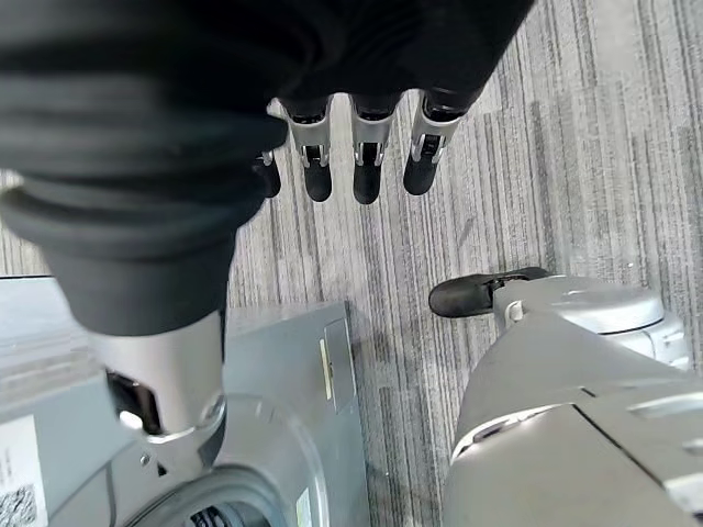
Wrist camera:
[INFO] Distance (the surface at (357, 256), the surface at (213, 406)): 57.1 cm
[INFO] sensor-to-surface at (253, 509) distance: 35.7 cm
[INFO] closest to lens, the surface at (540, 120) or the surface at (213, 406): the surface at (213, 406)
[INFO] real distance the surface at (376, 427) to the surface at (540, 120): 57.9 cm
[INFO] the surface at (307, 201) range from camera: 67.4 cm
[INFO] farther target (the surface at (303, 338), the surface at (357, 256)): the surface at (357, 256)
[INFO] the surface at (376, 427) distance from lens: 63.8 cm
